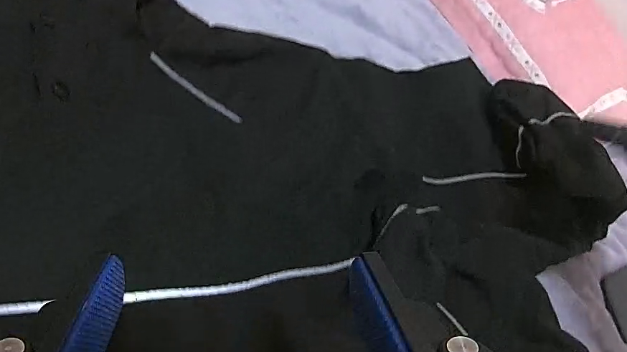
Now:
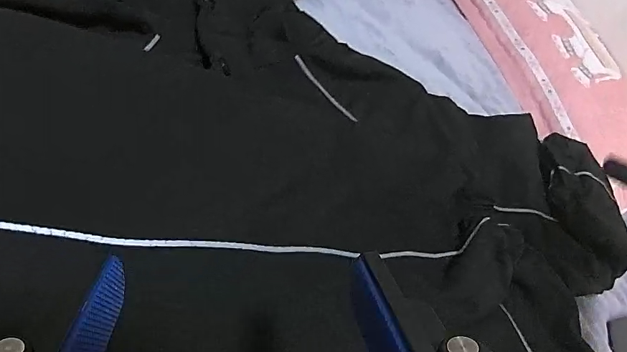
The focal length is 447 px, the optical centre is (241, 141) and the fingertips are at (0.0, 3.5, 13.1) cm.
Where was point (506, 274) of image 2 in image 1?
[434, 273]
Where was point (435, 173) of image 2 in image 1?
[336, 161]
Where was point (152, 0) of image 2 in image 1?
out of view
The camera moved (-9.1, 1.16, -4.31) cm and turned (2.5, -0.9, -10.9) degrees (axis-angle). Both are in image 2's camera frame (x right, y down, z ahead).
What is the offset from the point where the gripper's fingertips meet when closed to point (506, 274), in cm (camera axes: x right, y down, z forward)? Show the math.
Match in image 1: (434, 273)
Lens distortion: too large to triangulate
Estimated depth ~ 27.0 cm
Right of the camera ~ 19.0 cm
Down from the camera ~ 9.5 cm
From the fingertips = (right, down, depth) - fingertips = (19.0, 9.5, 27.0) - (0.0, 3.5, 13.1) = (19.0, 6.0, 13.9) cm
Between the fingers? no
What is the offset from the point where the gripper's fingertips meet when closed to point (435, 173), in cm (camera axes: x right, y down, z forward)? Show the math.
Match in image 1: (336, 161)
Lens distortion: too large to triangulate
Estimated depth ~ 33.9 cm
Right of the camera ~ 15.8 cm
Down from the camera ~ 2.6 cm
From the fingertips = (right, down, depth) - fingertips = (15.8, 2.6, 33.9) - (0.0, 3.5, 13.1) = (15.8, -0.9, 20.8) cm
Between the fingers? no
